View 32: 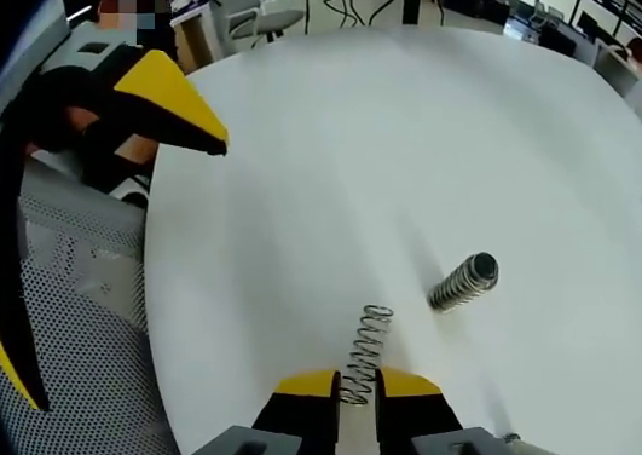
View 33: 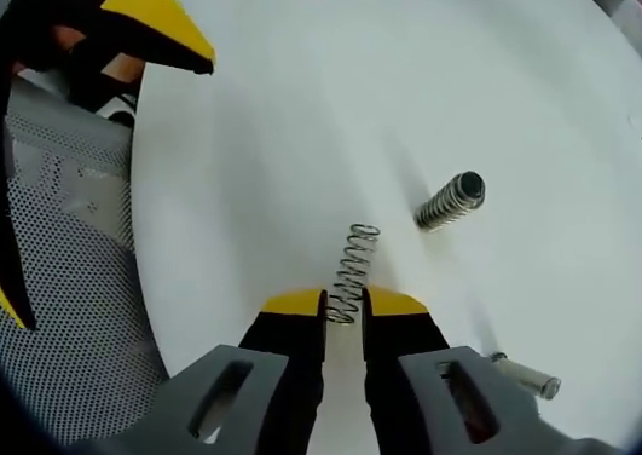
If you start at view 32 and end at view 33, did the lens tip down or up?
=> Down.
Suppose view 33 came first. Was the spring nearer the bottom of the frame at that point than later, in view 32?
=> No.
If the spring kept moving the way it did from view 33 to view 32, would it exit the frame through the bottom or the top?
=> The bottom.
